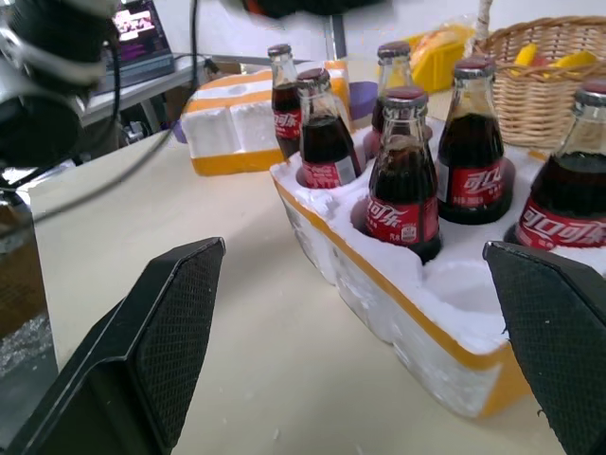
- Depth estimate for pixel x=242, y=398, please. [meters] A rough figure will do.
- 0.29 m.
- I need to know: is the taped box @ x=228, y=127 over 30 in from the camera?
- No.
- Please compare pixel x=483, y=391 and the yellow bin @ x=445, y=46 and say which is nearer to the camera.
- Pixel x=483, y=391.
